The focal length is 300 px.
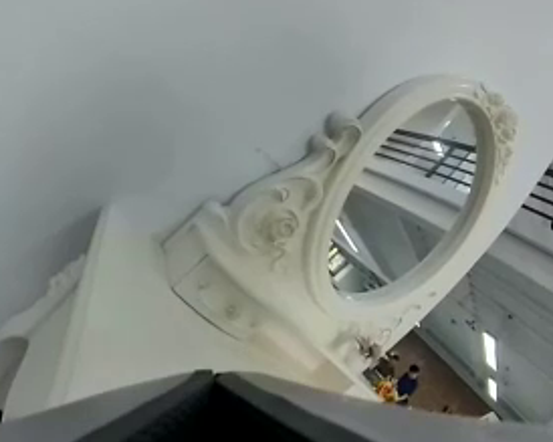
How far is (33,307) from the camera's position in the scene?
0.394 meters

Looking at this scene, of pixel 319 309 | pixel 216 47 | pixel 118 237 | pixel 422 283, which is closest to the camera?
pixel 118 237

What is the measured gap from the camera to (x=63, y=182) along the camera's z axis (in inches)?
16.40

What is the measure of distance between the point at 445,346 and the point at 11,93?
773.7 centimetres

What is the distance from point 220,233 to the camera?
534 mm

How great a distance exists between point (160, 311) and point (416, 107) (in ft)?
2.001

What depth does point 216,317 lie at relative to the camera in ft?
1.481

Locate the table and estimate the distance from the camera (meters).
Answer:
(99, 329), 0.224 meters

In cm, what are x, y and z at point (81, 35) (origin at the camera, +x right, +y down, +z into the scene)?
(-27.6, -28.2, 34.9)

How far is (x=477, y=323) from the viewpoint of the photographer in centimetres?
482.3

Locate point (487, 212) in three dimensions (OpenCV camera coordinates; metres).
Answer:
(0.649, -0.026, 0.873)

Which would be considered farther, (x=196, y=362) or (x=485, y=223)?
(x=485, y=223)

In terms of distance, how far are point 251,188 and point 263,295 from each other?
19.9 centimetres

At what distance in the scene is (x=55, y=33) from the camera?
1.084ft

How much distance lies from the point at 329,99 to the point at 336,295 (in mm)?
442

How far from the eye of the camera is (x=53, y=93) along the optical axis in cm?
36.2

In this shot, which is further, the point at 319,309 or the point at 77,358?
the point at 319,309

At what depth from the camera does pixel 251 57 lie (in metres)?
0.473
